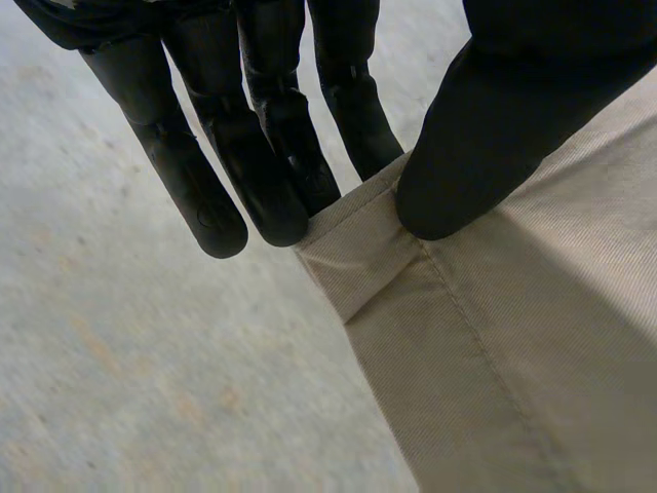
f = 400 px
range to the point at x=227, y=382	24 in
the point at x=152, y=460 → the point at x=227, y=382 length	6 in
the point at x=33, y=382 camera range	22 in
the point at x=268, y=469 camera range	23 in
the point at x=188, y=373 depth estimate	24 in
the point at x=409, y=123 distance from viewpoint	31 in
